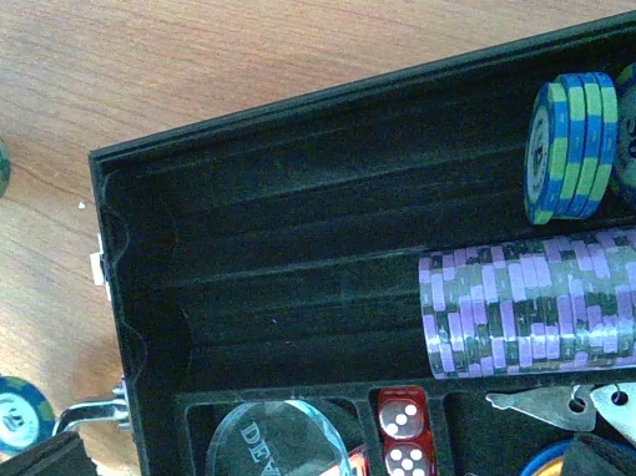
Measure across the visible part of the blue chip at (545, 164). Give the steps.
True size ≈ 3.8 cm
Endpoints: (541, 223), (552, 83)
Size in the image = √((552 - 541)² + (223 - 83)²) = 140 px
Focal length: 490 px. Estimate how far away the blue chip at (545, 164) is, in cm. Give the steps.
Depth = focal length × true size / size in the image = 490 × 3.8 / 140 = 13.3 cm
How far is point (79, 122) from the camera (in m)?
0.223
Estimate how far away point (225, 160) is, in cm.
17.9
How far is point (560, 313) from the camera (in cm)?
12.9
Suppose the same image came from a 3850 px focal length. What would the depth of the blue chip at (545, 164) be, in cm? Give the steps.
Depth = focal length × true size / size in the image = 3850 × 3.8 / 140 = 104.5 cm
